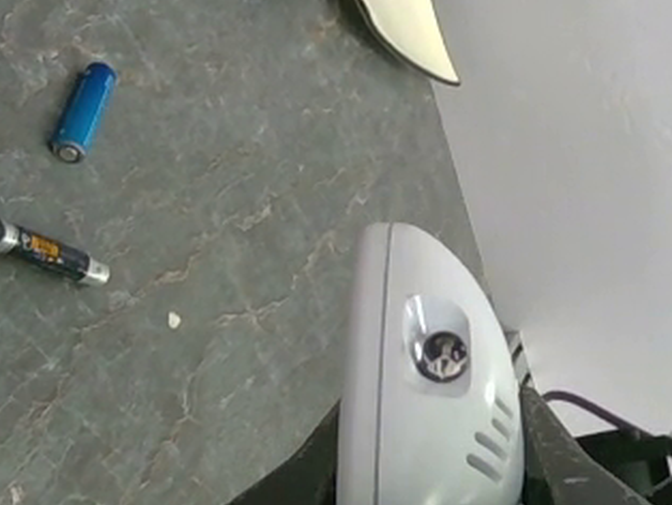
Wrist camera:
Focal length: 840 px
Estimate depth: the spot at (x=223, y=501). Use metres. 0.324 metres
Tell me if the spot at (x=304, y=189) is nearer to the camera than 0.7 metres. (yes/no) yes
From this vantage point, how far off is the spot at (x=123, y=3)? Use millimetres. 352 millimetres
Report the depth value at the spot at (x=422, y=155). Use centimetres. 66.9 centimetres
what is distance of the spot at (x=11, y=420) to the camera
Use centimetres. 24.9 centimetres
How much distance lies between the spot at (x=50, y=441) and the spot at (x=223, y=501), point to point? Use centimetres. 8.7 centimetres
